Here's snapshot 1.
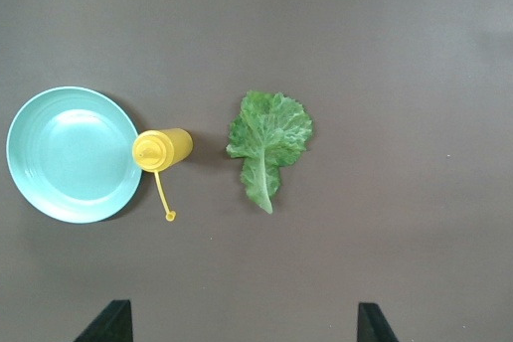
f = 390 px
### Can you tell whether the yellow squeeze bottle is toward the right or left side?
left

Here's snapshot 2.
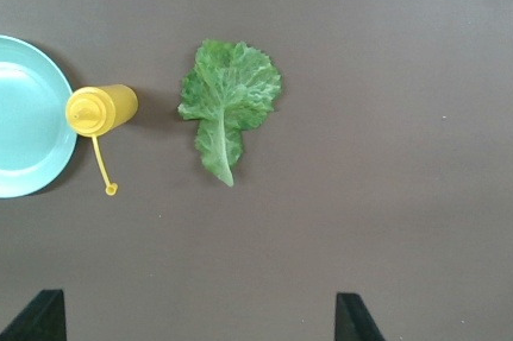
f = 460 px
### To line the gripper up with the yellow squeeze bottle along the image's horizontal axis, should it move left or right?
left

